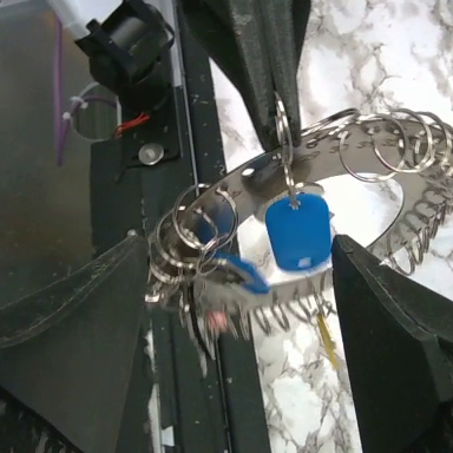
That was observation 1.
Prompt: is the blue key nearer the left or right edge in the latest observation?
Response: right

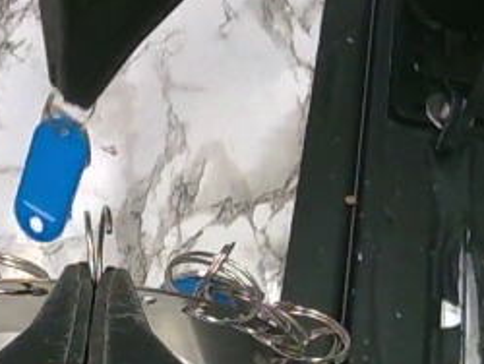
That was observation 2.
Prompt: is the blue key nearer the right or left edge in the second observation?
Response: left

